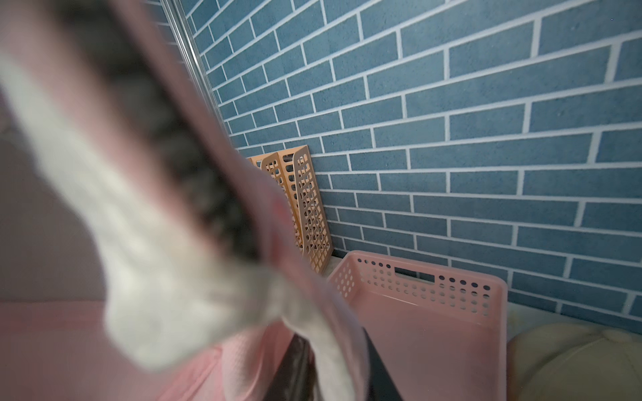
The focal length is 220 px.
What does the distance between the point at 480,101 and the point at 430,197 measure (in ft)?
0.53

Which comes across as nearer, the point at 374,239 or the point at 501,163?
the point at 501,163

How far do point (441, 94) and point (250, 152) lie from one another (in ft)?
1.76

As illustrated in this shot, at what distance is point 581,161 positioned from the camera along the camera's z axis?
27.6cm

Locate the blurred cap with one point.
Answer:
(138, 225)

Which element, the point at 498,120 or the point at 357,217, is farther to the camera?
the point at 357,217

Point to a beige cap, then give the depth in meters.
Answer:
(573, 361), 0.209 meters

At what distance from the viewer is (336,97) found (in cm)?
45.7

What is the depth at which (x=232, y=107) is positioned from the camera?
0.66m

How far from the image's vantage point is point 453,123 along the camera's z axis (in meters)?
0.35

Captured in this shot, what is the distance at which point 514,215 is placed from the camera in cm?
34.5

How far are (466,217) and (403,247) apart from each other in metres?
0.15

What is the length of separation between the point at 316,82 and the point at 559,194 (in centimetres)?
43.2

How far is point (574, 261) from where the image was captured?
0.32m

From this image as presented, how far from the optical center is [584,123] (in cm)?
26.2

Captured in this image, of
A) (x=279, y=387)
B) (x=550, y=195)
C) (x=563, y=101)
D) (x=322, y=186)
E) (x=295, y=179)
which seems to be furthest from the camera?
(x=322, y=186)

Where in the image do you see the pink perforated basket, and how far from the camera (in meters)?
(434,277), 0.386 meters

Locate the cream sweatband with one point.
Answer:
(333, 361)

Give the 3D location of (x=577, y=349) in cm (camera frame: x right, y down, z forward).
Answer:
(24.2, 12.6, 21.4)

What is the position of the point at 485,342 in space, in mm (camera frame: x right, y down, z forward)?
(241, 187, 336)

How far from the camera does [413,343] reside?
0.36 m
